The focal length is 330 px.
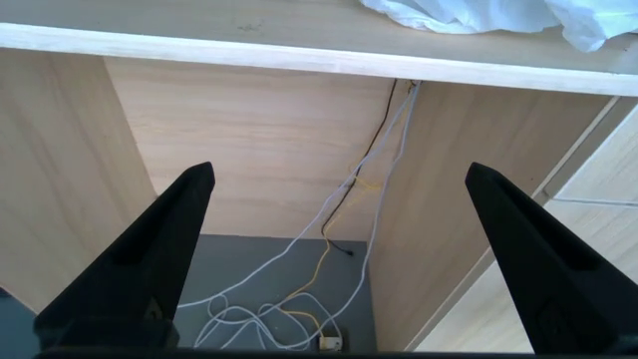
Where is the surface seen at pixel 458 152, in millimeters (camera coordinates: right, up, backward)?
(255, 64, -614)

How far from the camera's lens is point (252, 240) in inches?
50.51

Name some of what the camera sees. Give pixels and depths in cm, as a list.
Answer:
- shopping bag [469, 14]: 26.0 cm
- desk [199, 45]: 22.8 cm

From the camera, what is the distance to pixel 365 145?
3.168 ft

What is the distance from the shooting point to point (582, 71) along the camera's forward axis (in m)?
0.247

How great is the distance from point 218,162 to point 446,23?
2.844 ft

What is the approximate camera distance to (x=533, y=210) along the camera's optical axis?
0.322ft

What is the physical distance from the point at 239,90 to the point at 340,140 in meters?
0.305

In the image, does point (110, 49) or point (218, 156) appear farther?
point (218, 156)

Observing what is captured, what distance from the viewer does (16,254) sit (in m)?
0.606

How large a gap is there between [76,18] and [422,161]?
67.5 cm

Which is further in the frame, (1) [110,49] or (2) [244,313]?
(2) [244,313]

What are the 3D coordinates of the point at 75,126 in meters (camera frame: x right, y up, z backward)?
(-0.526, 0.131, -0.717)

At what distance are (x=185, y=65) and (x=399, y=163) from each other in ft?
1.977

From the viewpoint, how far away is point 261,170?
104.5 centimetres

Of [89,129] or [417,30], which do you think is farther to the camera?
[89,129]

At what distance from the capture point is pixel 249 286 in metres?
1.165

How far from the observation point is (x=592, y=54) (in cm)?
27.4
